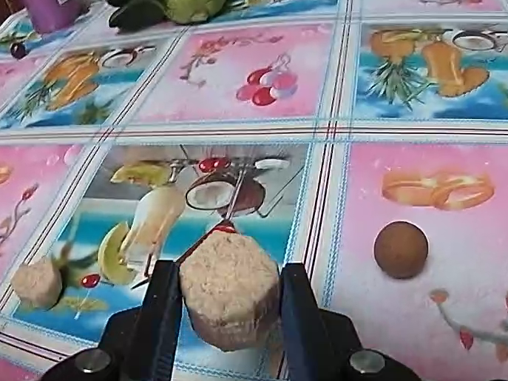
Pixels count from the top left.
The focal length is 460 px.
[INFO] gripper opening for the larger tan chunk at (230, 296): 2.4 cm
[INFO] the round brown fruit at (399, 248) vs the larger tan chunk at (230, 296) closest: the larger tan chunk
